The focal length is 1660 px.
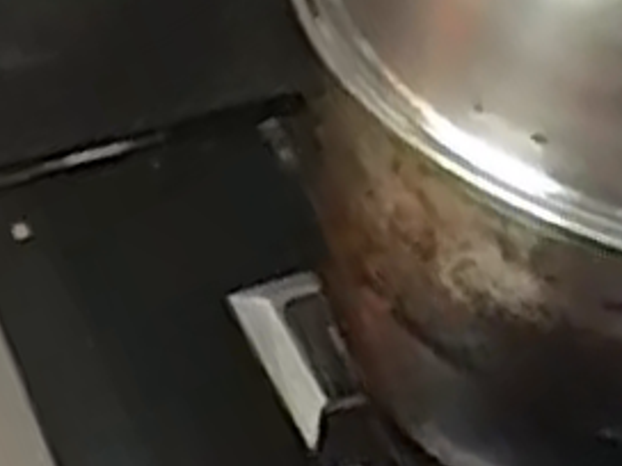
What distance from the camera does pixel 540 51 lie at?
0.545m

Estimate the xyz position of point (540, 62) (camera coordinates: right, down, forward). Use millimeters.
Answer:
(74, -55, 546)

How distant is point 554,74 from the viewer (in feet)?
1.790

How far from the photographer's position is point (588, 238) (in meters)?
0.510

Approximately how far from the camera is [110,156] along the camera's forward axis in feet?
2.726

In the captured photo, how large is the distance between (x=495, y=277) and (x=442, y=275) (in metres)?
0.019

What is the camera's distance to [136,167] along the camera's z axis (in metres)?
0.823

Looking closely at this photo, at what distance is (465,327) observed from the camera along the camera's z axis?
56.3cm

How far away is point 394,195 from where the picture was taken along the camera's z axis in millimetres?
534

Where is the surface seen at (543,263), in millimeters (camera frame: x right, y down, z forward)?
(70, 9, 523)

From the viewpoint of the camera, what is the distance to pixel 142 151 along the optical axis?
83.0 centimetres

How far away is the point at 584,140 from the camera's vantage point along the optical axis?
1.790 feet

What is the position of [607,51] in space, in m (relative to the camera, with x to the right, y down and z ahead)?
(0.092, -0.057, 0.531)

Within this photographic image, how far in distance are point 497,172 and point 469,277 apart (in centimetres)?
4.7
